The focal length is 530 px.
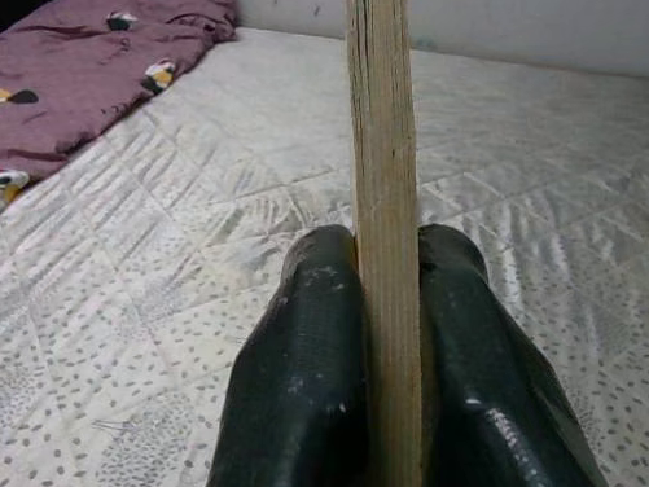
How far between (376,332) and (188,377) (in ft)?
1.61

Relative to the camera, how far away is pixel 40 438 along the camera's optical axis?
1.536 ft

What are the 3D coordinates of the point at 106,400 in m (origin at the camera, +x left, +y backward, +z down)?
(0.201, -0.500, 0.145)

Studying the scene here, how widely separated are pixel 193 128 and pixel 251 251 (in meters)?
0.37

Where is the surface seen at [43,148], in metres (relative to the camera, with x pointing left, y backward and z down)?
(0.434, -0.821, -0.148)

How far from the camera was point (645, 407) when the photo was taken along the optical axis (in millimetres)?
520

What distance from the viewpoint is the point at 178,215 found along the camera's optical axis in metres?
0.74

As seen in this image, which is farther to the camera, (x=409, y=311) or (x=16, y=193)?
(x=16, y=193)

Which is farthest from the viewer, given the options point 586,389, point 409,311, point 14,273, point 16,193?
point 16,193

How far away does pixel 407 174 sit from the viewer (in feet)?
0.24

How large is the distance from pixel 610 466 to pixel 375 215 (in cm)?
50.9

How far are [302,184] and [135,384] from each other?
0.41 metres

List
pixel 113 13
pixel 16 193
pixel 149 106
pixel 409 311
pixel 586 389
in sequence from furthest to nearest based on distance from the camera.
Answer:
pixel 113 13, pixel 149 106, pixel 16 193, pixel 586 389, pixel 409 311

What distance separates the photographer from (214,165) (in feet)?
2.79

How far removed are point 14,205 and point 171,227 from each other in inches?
8.90

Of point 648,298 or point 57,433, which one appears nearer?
point 57,433

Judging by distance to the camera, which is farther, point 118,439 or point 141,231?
point 141,231

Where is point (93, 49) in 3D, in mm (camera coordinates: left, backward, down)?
(508, -1158, -428)

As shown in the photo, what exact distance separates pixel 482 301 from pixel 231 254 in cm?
62.3

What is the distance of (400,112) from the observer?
2.85 inches

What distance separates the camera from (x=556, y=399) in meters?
0.06

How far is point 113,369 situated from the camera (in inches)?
20.80

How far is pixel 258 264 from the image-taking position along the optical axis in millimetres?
662
